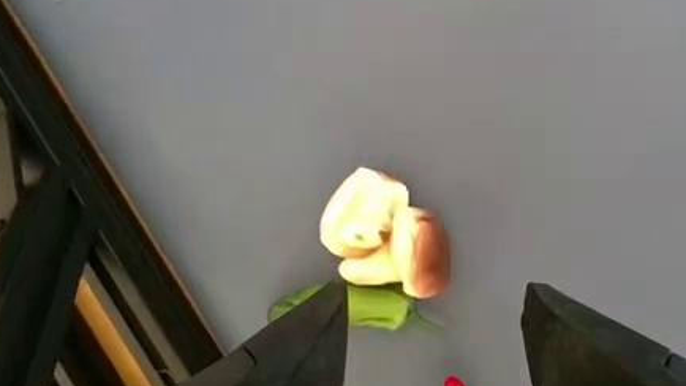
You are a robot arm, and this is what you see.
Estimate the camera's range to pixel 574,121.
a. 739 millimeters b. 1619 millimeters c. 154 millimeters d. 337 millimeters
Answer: c.
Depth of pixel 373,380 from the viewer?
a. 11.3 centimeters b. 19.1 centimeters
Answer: b.
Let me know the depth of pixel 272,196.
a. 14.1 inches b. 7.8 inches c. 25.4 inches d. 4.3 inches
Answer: b.
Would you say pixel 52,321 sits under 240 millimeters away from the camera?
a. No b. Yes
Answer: b.
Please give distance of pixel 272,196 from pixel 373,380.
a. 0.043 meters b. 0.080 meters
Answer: b.
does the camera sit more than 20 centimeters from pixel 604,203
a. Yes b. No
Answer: b.
